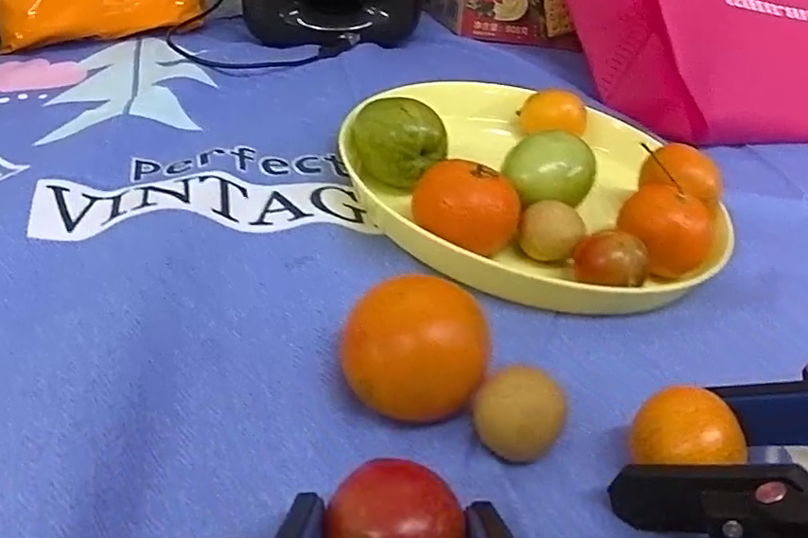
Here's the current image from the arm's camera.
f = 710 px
> Asked to hand over the right-hand one of the two as seen in the picture, which would you give, the red tomato seen at (395, 528) or the small brown fruit seen at (518, 411)?
The small brown fruit
> Which way would a fan aimed from the small brown fruit seen at (518, 411) at the red tomato seen at (395, 528) push the air, left or right as seen by the camera?
Left
